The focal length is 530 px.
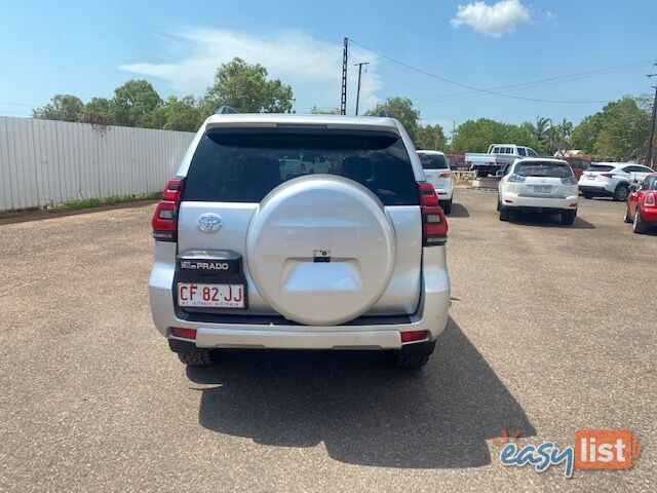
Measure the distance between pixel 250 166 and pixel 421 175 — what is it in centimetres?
111

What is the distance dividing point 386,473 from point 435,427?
61 centimetres

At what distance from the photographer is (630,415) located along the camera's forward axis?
11.5ft

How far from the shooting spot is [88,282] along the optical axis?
264 inches

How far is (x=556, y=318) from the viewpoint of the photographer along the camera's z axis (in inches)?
221

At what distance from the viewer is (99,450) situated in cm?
300

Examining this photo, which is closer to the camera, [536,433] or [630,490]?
[630,490]

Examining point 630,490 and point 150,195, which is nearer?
point 630,490

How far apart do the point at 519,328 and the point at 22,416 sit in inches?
170

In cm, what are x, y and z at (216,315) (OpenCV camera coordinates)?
(-69, 42, 324)

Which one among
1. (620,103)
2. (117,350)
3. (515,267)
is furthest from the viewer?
(620,103)

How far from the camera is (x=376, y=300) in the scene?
124 inches

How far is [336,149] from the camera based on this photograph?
3400 mm

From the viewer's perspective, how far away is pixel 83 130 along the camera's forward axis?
50.3 ft

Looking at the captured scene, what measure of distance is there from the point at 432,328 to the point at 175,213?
1746 mm

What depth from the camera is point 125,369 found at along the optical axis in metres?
4.10

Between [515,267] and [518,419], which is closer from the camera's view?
[518,419]

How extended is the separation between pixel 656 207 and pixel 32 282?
38.8ft

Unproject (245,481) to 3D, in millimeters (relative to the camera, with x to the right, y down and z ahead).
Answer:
(-427, 1211, 2738)

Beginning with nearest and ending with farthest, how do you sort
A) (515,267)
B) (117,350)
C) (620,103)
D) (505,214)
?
(117,350)
(515,267)
(505,214)
(620,103)

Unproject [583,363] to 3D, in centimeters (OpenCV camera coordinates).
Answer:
(212, 97, 441)

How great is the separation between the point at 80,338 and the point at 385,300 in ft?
9.88

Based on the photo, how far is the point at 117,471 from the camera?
2.80 m
